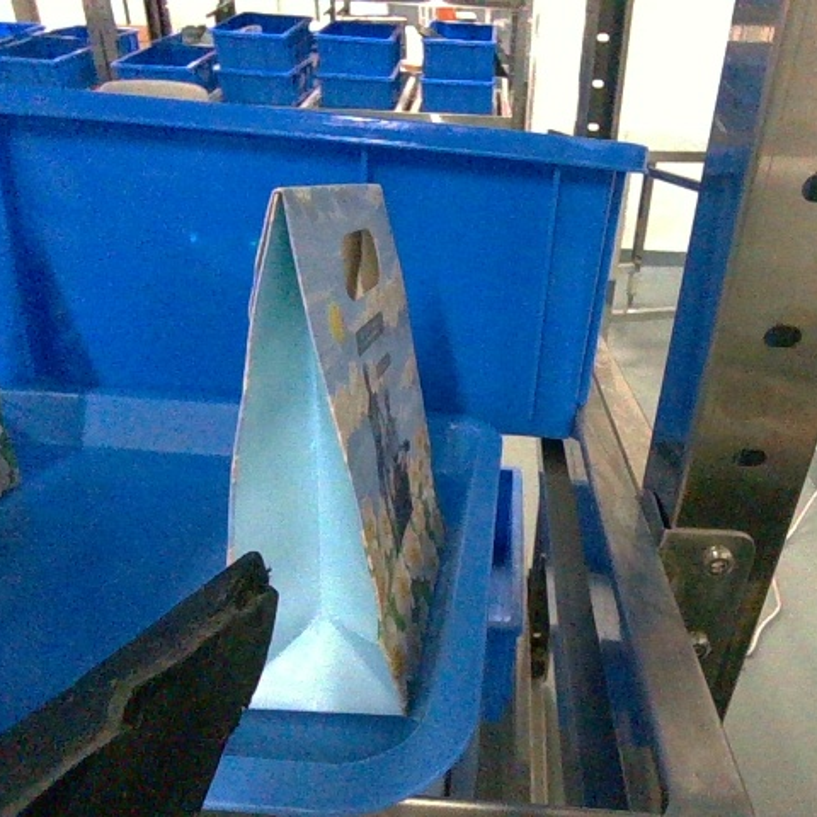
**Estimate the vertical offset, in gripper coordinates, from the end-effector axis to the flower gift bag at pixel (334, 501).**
down: 2 inches

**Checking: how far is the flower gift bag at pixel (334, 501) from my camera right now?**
about 8 inches

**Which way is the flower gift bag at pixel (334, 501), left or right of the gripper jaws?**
left

